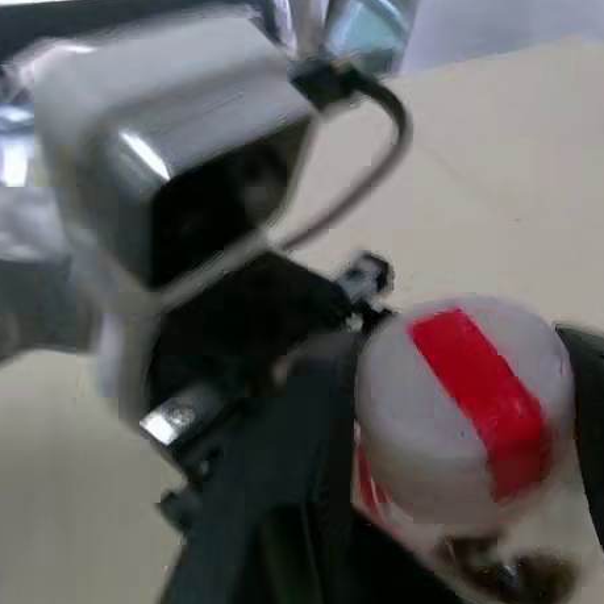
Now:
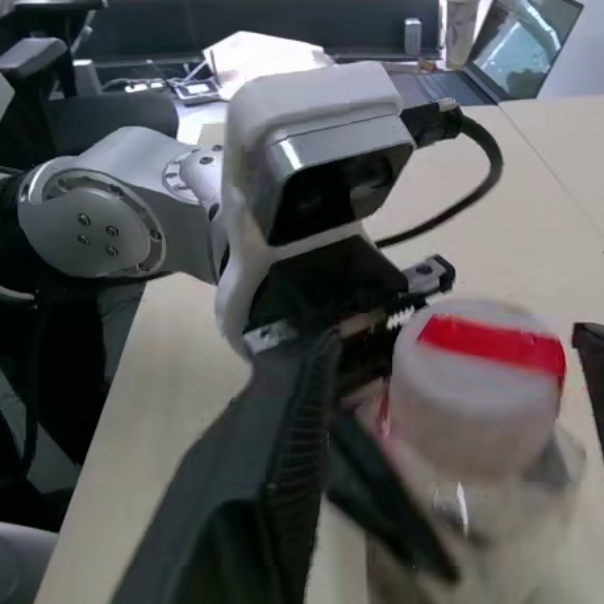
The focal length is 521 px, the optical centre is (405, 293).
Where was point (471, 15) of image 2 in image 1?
out of view
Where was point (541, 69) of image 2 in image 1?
[391, 46]
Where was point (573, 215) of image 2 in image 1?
[467, 187]
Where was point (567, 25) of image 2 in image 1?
out of view
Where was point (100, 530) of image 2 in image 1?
out of view
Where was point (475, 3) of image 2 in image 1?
out of view
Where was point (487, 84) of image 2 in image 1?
hidden
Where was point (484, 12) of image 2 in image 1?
out of view
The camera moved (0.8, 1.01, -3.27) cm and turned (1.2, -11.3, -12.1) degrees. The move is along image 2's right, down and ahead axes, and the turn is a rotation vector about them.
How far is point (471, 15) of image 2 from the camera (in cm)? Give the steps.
Match in image 1: out of view, so can't triangulate
Estimated depth ≈ 107.7 cm
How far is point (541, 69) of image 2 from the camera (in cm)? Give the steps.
Match in image 1: (391, 46)
Lens distortion: small
With the camera's turn undone = (391, 46) rotated by (-1.2, 11.3, 12.1) degrees = (546, 67)
Disparity in x = 546 - 541 = 5 px, too small to triangulate
Estimated depth ≈ 93.7 cm
